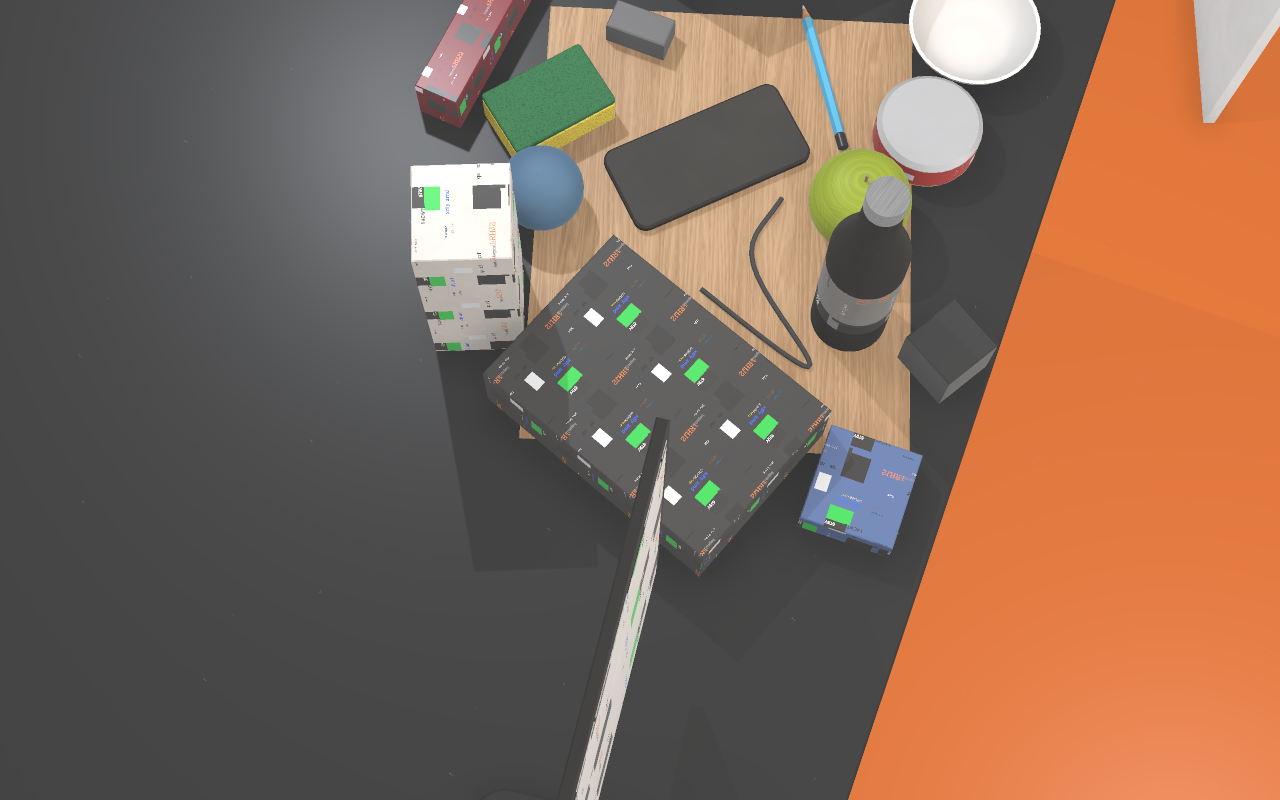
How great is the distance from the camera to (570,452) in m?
1.396

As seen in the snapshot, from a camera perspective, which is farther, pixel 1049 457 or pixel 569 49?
pixel 1049 457

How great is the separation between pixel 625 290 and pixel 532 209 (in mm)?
101

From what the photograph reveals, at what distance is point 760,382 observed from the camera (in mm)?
1397

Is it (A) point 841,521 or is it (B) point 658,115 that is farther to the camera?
(B) point 658,115

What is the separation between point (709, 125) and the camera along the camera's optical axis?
4.991ft

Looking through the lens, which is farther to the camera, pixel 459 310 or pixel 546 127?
pixel 546 127

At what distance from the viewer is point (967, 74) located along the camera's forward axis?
60.61 inches

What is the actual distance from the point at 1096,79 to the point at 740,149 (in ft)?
3.635

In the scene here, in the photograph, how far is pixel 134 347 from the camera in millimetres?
1467

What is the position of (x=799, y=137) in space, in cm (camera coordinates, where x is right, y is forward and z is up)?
(12.9, 151.9, 21.2)

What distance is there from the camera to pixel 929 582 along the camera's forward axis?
2.261m

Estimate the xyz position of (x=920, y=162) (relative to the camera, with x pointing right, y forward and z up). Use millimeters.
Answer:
(222, 1484, 188)

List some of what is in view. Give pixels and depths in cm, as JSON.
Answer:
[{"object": "box", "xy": [860, 491], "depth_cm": 140.9}]

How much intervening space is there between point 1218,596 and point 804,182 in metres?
1.020

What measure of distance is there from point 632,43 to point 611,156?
4.00 inches

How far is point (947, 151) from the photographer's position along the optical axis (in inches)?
58.55

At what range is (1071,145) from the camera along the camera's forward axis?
2.440 metres
